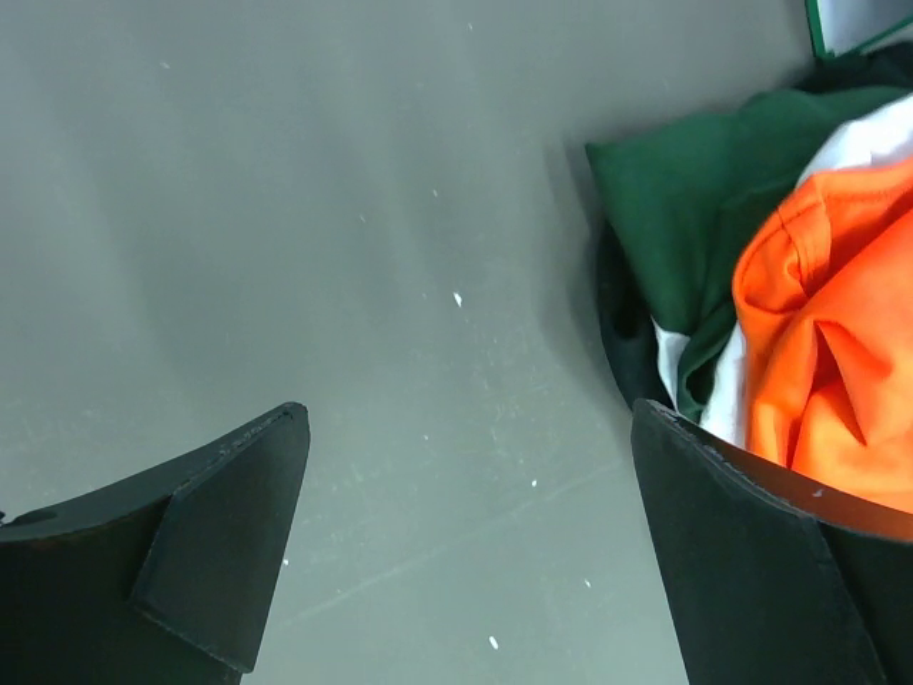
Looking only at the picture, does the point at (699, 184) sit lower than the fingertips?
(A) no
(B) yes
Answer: A
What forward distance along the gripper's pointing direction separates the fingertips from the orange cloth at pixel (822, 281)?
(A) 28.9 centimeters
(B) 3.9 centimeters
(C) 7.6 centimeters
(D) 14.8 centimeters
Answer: C
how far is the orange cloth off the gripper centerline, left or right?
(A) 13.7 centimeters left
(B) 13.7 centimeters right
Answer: B
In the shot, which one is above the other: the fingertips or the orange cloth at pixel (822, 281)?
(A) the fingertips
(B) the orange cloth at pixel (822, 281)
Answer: B
